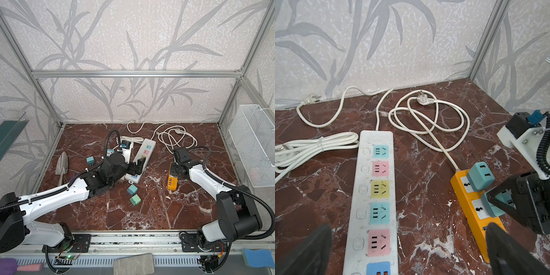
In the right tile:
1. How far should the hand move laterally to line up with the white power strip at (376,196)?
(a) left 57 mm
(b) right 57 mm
a
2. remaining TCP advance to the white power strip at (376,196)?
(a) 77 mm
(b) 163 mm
b
